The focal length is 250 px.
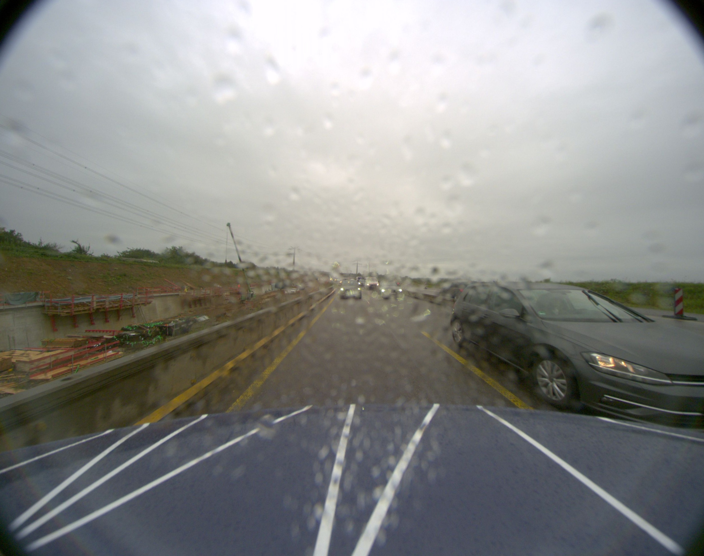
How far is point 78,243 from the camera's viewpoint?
47.9 m

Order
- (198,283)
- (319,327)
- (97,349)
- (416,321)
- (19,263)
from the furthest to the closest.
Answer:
1. (198,283)
2. (19,263)
3. (97,349)
4. (416,321)
5. (319,327)

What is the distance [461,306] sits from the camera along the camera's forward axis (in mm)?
5836

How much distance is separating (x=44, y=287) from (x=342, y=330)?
43.4m

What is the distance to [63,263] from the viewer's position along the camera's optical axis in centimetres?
3660

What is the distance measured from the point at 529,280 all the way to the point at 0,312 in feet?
186

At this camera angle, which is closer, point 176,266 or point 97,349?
point 97,349

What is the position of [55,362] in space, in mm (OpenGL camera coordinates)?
(-18980, -5164, -15747)

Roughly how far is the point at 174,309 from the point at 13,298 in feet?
69.8

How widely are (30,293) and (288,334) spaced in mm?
35282

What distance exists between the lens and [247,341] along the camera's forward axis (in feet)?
15.6

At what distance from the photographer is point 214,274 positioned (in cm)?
7243

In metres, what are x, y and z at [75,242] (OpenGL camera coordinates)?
(-53.64, 7.32, -47.69)

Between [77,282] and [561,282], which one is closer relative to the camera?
[561,282]

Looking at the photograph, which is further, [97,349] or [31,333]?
[31,333]

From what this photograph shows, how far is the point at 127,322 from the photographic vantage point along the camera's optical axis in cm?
3540

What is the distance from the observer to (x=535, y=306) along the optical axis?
4.87m

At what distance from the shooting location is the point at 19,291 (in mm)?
27585

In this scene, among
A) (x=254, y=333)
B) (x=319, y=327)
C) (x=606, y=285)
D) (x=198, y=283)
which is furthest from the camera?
(x=198, y=283)

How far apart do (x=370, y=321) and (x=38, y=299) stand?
36768 millimetres

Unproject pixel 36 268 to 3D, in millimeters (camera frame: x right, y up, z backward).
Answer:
(-41471, 1573, -32336)

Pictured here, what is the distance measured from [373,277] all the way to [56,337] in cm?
3794

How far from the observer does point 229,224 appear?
46974 mm
